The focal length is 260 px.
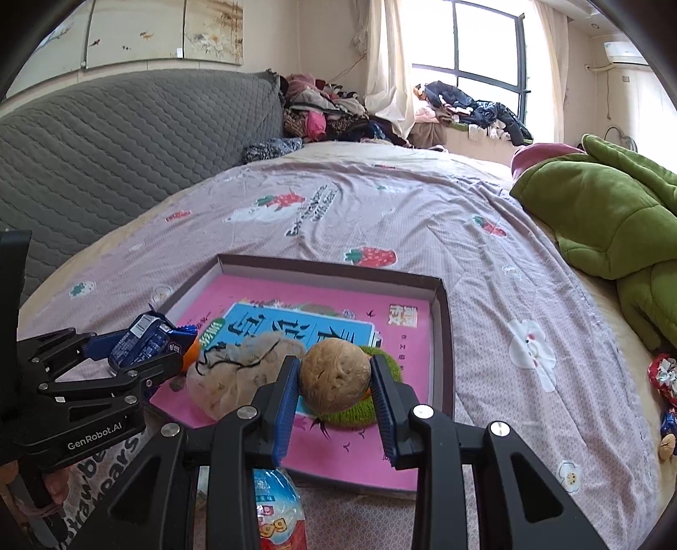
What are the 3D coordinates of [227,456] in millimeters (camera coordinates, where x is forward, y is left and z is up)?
(54, 28, -42)

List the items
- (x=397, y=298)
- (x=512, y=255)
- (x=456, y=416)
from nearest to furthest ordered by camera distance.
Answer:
(x=456, y=416), (x=397, y=298), (x=512, y=255)

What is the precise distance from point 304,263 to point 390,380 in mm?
242

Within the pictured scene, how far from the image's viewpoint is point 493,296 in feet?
0.95

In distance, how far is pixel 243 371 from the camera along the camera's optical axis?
0.16 meters

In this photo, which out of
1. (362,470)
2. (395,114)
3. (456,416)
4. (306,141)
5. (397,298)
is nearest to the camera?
(362,470)

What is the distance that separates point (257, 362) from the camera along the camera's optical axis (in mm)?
158

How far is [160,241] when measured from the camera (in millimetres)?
440

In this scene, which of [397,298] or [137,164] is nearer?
[397,298]

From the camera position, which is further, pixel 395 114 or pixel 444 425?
pixel 395 114

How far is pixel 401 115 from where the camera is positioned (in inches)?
71.98

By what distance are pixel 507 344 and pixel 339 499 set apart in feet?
0.72

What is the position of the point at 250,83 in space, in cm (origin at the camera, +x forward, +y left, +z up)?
(108.9, 50.7, 126.0)

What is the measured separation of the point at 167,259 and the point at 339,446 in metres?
0.41

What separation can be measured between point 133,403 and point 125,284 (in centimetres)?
36.1

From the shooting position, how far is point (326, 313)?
280 mm

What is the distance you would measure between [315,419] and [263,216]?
0.42 metres

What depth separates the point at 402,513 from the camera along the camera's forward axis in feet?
0.41

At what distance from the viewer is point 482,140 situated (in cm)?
195.6

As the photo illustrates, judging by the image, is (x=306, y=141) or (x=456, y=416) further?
(x=306, y=141)

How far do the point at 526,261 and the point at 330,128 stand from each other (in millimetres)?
1677

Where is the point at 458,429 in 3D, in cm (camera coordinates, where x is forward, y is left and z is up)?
(6.8, -3.9, -4.2)

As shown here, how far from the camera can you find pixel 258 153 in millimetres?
1107
